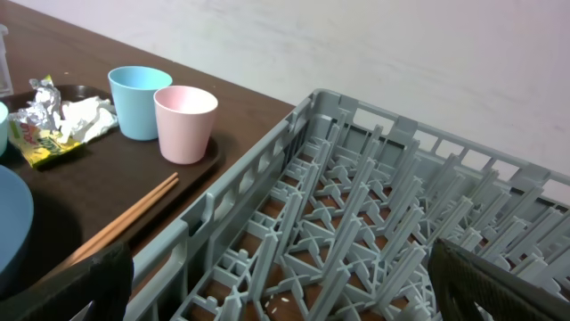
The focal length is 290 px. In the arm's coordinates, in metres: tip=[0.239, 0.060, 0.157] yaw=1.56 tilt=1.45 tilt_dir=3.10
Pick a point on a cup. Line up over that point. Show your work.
Cup: pixel (129, 94)
Where the gripper would land: below the image
Offset right in the image ~ -0.172 m
Offset up in the image ~ 0.267 m
Image right, in the arm's axes = (cos(yaw), sin(yaw)) = (cos(1.56), sin(1.56)) = (0.011, 1.000)
Image up, in the arm's axes = (-sin(yaw), cos(yaw)) = (-1.000, 0.011)
Move = offset right * image right + offset up * image up = -0.172 * (0.011, 1.000) + 0.267 * (-1.000, 0.011) = (-0.269, -0.169) m
Target = tip + move = (0.239, 0.060) + (-0.269, -0.169) = (-0.030, -0.109) m
Length of the move = sqrt((-0.269)**2 + (-0.169)**2) = 0.318 m
Lined up before the move (within 0.02 m)? 0.318 >= 0.02, so no
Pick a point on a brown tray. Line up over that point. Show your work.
Brown tray: pixel (87, 185)
Where the gripper would land: below the image
Offset right in the image ~ -0.188 m
Offset up in the image ~ 0.189 m
Image right, in the arm's axes = (cos(yaw), sin(yaw)) = (cos(1.56), sin(1.56)) = (0.011, 1.000)
Image up, in the arm's axes = (-sin(yaw), cos(yaw)) = (-1.000, 0.011)
Move = offset right * image right + offset up * image up = -0.188 * (0.011, 1.000) + 0.189 * (-1.000, 0.011) = (-0.191, -0.186) m
Target = tip + move = (0.239, 0.060) + (-0.191, -0.186) = (0.048, -0.126) m
Length of the move = sqrt((-0.191)**2 + (-0.186)**2) = 0.267 m
Lined up before the move (within 0.02 m)? 0.267 >= 0.02, so no
